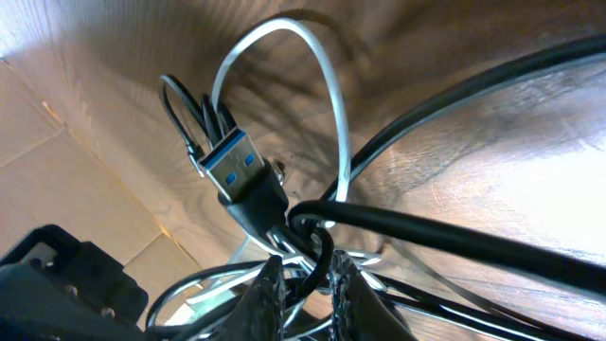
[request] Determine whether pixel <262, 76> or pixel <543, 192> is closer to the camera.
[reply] pixel <543, 192>
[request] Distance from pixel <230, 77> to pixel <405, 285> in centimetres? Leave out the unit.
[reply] 13.1
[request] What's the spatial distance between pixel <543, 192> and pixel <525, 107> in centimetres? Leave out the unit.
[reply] 2.5
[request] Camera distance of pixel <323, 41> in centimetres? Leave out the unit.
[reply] 9.2
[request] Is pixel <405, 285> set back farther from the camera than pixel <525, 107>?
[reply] Yes.
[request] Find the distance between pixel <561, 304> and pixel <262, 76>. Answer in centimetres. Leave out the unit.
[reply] 13.1
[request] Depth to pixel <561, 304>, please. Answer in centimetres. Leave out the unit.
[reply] 9.9
